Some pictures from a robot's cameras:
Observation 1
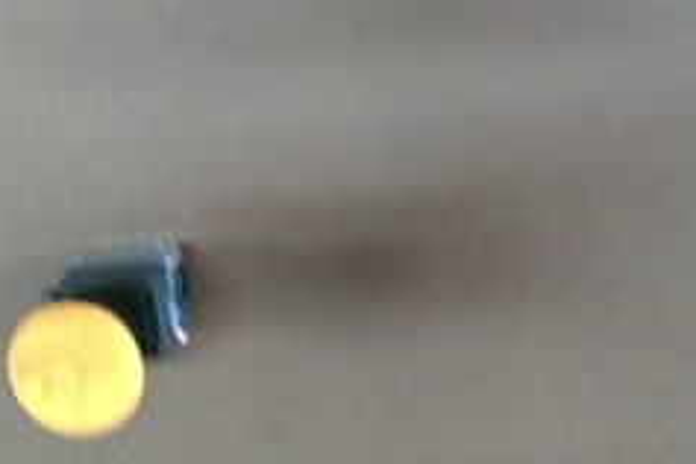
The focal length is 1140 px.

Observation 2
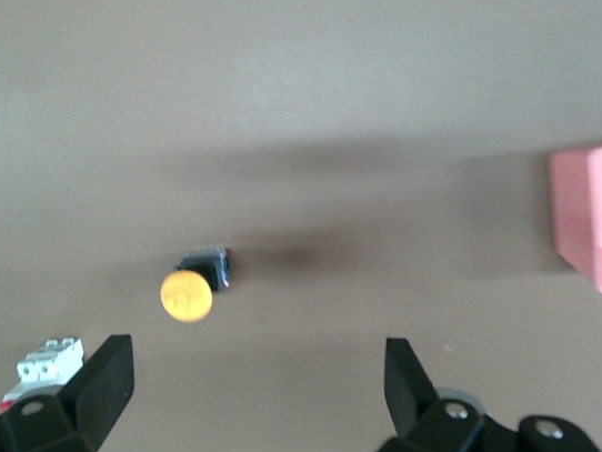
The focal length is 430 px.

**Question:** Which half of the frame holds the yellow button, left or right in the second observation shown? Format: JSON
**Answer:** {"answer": "left"}

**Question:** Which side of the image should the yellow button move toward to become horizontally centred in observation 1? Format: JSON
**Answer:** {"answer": "right"}

